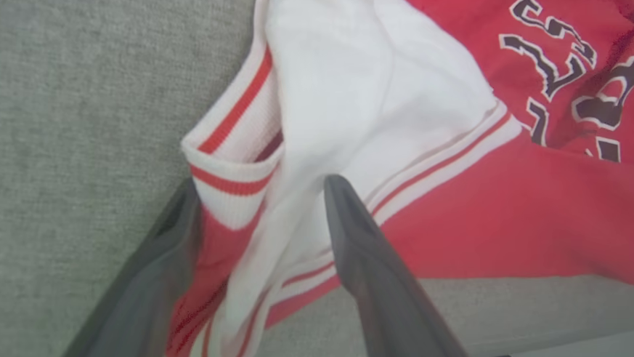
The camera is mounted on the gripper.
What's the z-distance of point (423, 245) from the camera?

about 169 mm

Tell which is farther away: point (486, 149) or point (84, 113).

point (486, 149)

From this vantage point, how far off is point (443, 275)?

about 185 mm

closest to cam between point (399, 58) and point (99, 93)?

point (99, 93)

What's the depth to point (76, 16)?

about 100 mm

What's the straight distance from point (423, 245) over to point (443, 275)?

about 27 mm

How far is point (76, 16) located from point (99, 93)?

about 25 mm

